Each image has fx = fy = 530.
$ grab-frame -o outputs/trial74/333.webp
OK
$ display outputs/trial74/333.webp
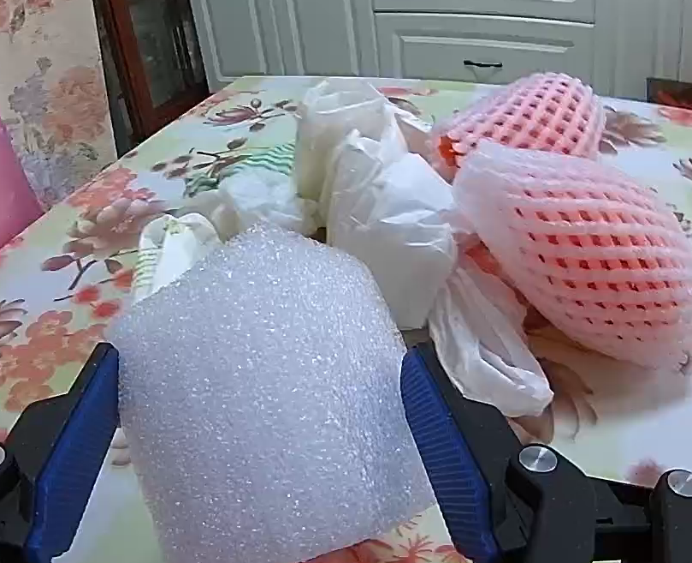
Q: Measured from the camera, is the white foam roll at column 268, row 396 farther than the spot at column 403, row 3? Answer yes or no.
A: no
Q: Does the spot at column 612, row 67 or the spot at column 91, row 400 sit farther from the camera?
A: the spot at column 612, row 67
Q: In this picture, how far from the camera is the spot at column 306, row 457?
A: roughly 11.0 cm
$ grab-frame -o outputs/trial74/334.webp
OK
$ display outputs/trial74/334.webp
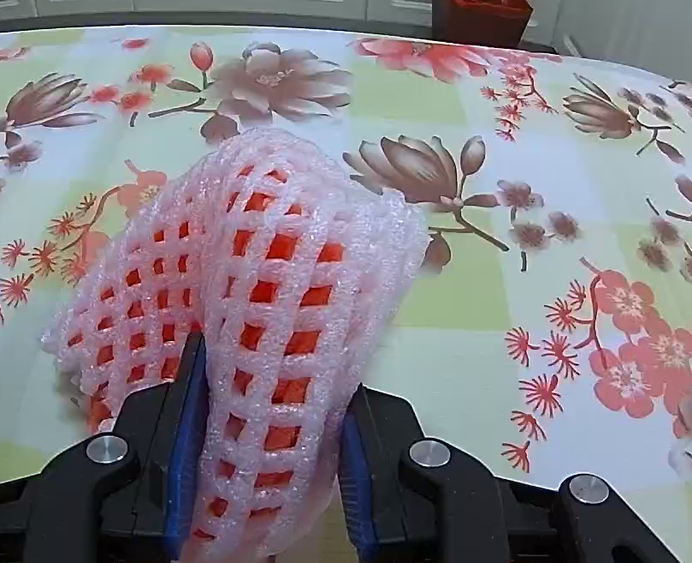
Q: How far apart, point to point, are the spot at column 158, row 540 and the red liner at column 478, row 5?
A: roughly 134.6 cm
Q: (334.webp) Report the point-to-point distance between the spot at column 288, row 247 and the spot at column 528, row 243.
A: roughly 12.7 cm
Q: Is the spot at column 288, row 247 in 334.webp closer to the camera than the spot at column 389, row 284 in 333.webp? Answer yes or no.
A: yes
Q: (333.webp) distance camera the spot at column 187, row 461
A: roughly 10.9 cm
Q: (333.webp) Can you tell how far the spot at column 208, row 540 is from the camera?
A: roughly 10.5 cm
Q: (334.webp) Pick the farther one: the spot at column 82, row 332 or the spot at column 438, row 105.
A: the spot at column 438, row 105
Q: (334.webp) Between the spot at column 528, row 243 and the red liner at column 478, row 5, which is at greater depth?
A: the red liner at column 478, row 5
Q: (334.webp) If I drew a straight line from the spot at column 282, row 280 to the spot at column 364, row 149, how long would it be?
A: roughly 14.0 cm
